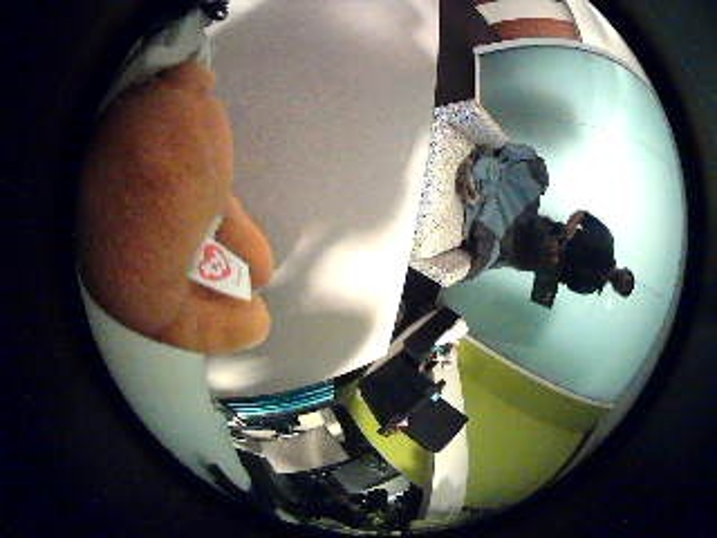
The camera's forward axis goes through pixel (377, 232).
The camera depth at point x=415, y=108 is 15.7 centimeters.
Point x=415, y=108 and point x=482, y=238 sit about 87.4 centimeters from each other.
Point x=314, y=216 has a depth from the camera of 12.9 centimeters.
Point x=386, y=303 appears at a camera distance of 21.1 centimeters.
